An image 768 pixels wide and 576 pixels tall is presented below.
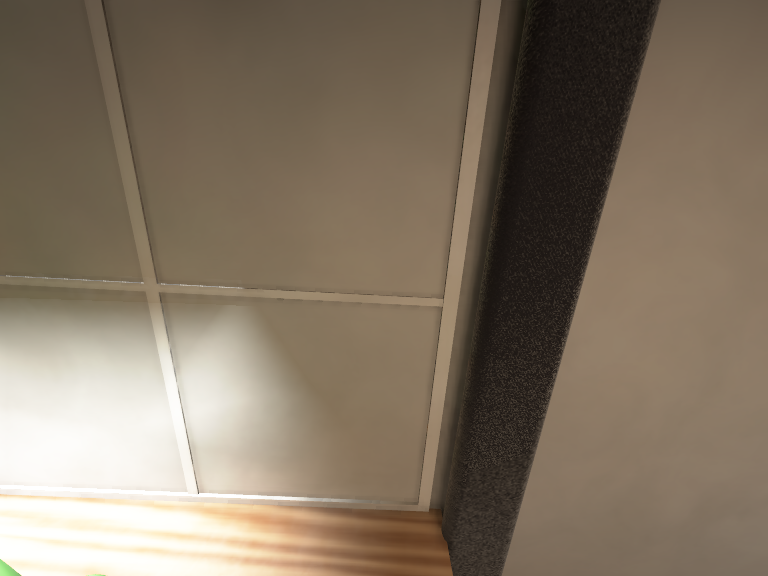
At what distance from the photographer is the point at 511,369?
0.630 m

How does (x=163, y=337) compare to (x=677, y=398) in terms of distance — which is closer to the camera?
(x=163, y=337)

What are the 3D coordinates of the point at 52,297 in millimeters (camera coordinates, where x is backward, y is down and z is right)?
(-687, 23, -796)

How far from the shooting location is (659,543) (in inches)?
37.26

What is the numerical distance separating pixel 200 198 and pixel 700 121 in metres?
1.037

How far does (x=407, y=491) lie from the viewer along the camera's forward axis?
0.877 m

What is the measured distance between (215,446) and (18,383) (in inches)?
20.90

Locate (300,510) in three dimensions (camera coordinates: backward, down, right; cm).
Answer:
(-87.2, 67.8, -25.4)

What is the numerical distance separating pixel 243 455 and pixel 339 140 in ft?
2.912

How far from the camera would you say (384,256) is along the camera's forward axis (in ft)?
2.149

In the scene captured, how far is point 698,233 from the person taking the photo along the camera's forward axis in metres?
0.638

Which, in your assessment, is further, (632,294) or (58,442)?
(58,442)

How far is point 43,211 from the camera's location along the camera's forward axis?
0.626 m

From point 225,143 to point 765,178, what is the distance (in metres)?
1.129

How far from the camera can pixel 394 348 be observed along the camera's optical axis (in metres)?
0.727

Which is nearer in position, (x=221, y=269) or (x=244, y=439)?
(x=221, y=269)

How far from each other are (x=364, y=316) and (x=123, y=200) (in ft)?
1.911

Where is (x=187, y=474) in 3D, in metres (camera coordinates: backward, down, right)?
(-0.851, 0.555, -0.584)

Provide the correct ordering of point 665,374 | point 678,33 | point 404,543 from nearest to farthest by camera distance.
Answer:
point 678,33 → point 665,374 → point 404,543

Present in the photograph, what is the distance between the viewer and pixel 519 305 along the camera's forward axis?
23.00 inches

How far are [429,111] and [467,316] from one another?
45.4cm

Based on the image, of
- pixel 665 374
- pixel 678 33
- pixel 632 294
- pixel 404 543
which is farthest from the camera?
pixel 404 543

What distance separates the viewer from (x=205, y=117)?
57.0 cm
